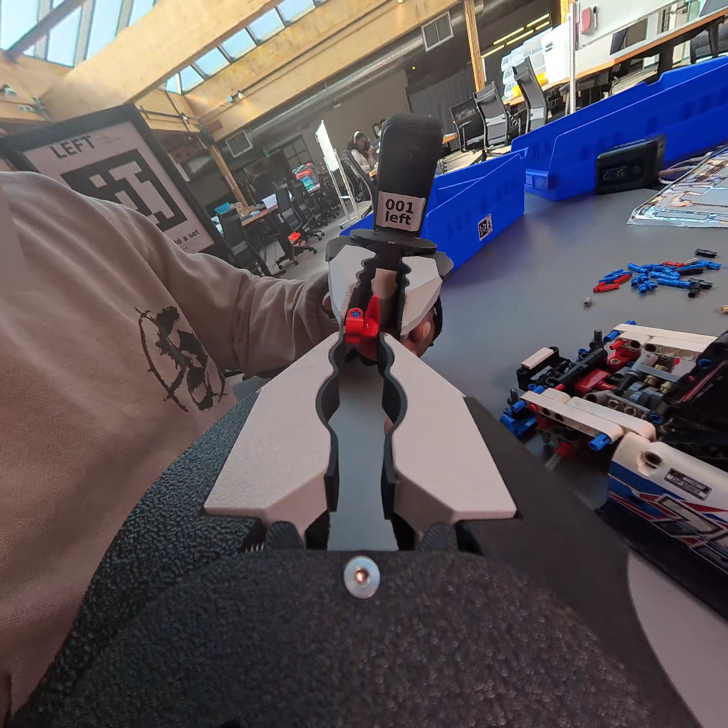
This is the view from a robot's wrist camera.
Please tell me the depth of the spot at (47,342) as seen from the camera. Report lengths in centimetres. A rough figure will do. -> Around 22 centimetres.
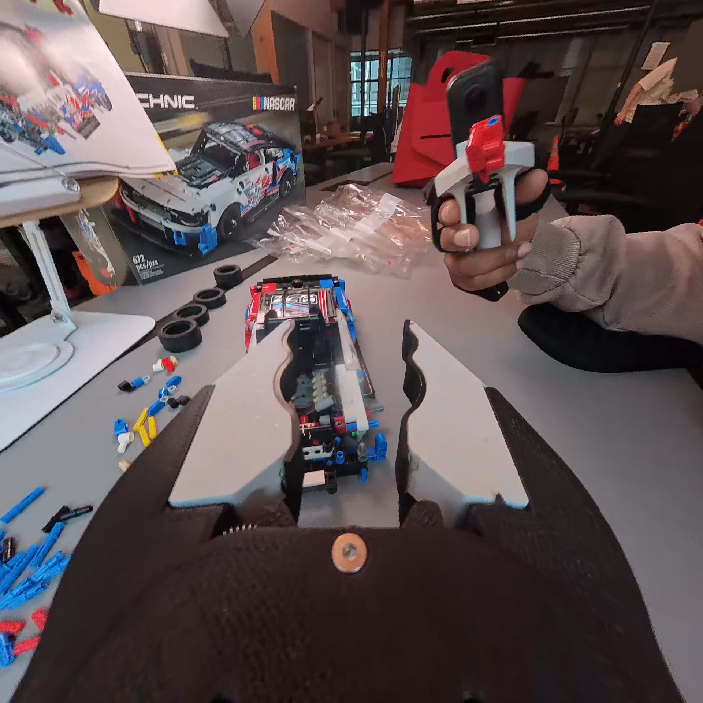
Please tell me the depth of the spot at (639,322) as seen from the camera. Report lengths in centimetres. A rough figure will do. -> Around 30 centimetres.
